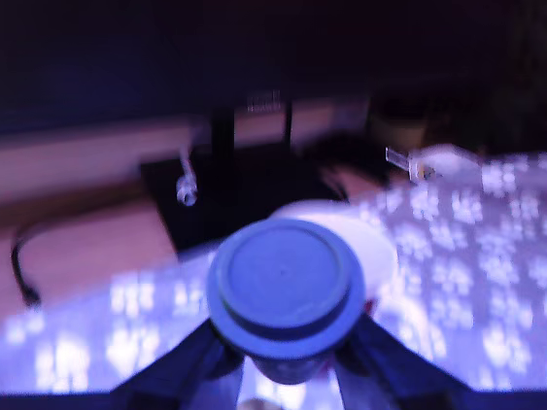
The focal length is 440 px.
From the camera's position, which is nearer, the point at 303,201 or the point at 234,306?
the point at 234,306

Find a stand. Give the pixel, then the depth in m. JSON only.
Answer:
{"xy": [236, 191], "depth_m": 0.448}

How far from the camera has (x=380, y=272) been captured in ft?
0.84

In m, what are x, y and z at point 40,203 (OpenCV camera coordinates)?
(-0.231, -0.001, 0.435)

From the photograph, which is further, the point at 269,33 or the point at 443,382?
the point at 269,33

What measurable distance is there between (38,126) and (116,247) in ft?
0.41

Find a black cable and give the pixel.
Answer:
(17, 265)

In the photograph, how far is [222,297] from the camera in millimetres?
85

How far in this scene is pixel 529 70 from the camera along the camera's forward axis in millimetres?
501

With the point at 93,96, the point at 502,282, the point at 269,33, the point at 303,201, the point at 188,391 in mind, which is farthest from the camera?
the point at 303,201

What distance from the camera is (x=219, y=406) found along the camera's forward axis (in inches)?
3.68

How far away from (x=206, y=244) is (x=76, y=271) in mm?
107

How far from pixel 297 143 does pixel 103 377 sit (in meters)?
0.37

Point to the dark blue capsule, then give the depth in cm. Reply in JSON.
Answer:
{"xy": [285, 282], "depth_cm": 8.8}

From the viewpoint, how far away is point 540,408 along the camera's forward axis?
0.05m

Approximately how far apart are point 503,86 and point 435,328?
1.112 ft

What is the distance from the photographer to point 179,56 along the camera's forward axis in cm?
31.9

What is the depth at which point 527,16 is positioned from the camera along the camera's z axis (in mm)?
462

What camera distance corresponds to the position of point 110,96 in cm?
31.2

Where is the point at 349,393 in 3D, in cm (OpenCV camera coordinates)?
(1.8, 4.4, 10.2)

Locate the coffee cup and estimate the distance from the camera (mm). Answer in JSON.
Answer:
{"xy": [375, 247], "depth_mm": 279}
